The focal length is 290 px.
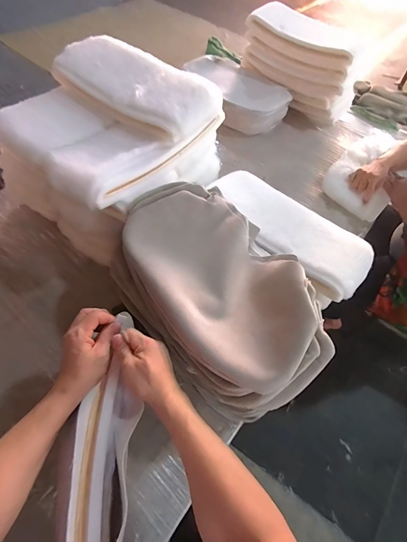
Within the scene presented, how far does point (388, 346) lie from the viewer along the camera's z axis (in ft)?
4.596

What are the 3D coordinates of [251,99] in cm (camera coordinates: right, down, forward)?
(18.1, -64.6, 111.0)

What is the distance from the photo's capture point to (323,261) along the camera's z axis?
682mm

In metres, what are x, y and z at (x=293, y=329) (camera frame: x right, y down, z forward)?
(0.146, 0.095, 0.480)

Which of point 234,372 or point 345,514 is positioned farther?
point 345,514

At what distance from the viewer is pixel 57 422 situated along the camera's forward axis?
417 mm

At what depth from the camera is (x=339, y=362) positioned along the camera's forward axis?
4.586ft

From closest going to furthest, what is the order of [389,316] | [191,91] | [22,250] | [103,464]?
[103,464], [191,91], [22,250], [389,316]

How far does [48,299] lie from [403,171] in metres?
1.214

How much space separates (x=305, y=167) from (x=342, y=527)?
1.364 meters

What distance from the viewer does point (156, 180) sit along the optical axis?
2.328 feet

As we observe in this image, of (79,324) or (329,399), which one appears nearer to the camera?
(79,324)

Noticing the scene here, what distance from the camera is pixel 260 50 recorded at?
3.860 feet

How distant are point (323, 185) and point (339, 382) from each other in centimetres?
91.8

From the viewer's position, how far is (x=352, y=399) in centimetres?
132.8

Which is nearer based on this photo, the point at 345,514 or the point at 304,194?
the point at 304,194

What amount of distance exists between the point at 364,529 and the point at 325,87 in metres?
1.689

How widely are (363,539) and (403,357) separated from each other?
2.471 ft

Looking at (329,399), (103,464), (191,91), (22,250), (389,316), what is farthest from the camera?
(329,399)

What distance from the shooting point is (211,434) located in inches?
16.19

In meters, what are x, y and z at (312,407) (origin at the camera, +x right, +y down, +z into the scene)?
(0.494, 0.623, 1.337)

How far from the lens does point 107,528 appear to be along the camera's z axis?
392 millimetres

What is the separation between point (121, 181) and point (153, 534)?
68.0 centimetres
